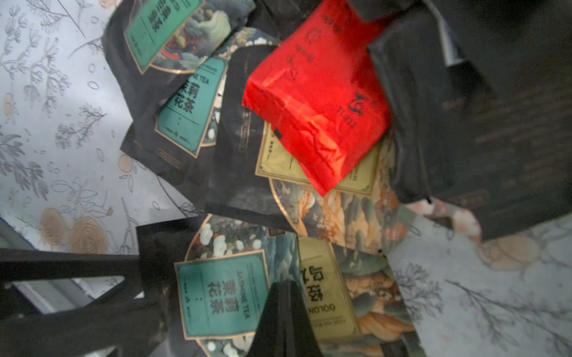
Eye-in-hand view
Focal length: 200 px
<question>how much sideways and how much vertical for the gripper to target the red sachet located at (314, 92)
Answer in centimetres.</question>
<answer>right: 1.1cm, then up: 8.1cm</answer>
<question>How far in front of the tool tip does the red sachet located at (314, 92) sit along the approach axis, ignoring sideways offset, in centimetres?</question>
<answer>1.6cm</answer>
